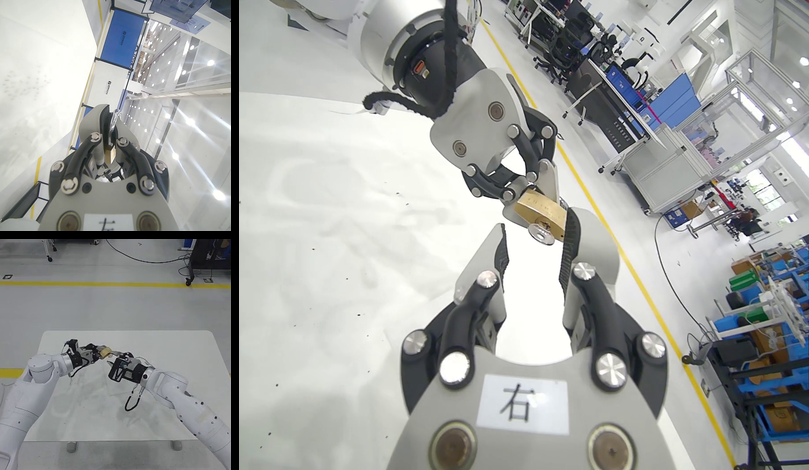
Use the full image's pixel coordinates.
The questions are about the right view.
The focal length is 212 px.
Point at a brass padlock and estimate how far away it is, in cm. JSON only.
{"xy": [541, 210], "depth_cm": 15.1}
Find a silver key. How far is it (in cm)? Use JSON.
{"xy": [544, 234], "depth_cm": 15.6}
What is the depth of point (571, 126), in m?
3.191
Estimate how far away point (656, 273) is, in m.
2.218
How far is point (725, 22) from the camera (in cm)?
473.7
